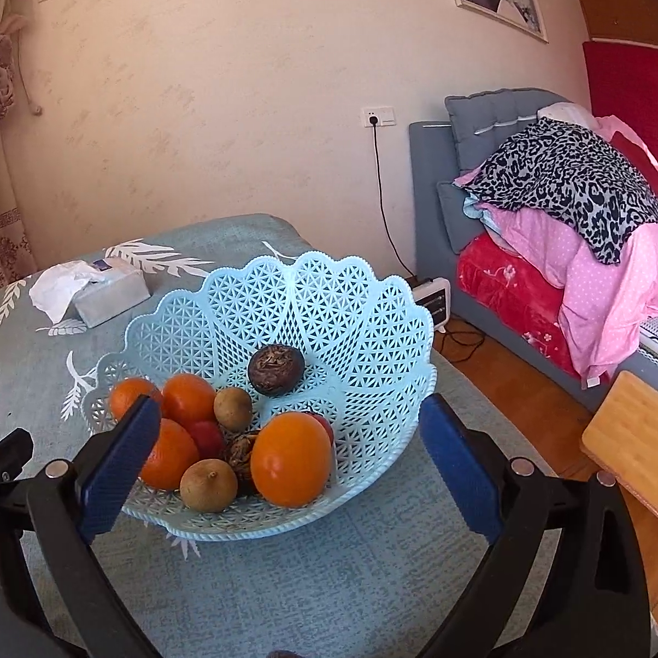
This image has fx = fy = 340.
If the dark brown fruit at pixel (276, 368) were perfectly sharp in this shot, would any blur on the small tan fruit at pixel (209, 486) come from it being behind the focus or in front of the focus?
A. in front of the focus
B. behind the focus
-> A
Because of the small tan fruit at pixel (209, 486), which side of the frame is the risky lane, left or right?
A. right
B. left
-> B
